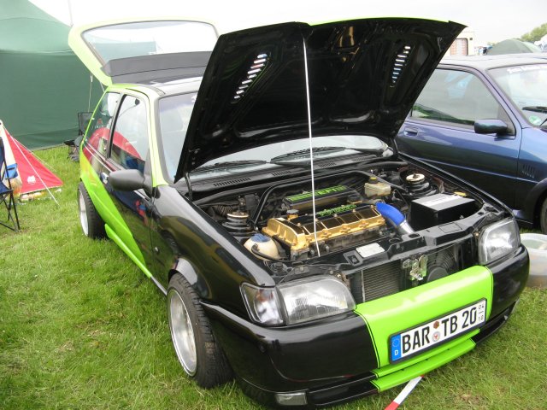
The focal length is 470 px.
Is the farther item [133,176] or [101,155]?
[101,155]

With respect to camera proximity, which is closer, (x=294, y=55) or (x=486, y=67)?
(x=294, y=55)

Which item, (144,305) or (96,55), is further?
(96,55)

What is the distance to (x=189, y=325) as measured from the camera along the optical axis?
2.54m

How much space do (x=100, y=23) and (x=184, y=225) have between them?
274 centimetres

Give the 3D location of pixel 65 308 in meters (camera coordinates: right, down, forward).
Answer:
(-1.54, 0.77, 3.49)

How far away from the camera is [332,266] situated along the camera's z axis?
2.11m

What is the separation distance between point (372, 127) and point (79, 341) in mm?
2451

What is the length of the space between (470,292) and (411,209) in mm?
689

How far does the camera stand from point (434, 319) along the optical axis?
210 centimetres

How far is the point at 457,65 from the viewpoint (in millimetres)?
4703

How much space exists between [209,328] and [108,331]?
1.19 m

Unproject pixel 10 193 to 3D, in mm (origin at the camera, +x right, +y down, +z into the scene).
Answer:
(-2879, -126, 5184)

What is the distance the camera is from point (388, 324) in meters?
1.99

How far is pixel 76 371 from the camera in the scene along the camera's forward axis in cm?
274

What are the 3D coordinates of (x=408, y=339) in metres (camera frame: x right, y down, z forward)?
(0.58, 0.58, 2.04)

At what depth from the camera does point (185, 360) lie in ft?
8.70

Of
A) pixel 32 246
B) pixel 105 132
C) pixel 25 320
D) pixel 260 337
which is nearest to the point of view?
pixel 260 337

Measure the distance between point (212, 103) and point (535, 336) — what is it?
225cm

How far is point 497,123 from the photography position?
3.98 metres

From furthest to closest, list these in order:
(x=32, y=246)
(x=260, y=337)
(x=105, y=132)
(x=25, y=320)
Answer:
(x=32, y=246) > (x=105, y=132) > (x=25, y=320) > (x=260, y=337)

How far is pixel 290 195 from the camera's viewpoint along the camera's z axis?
9.68ft

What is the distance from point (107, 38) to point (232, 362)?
3488 mm
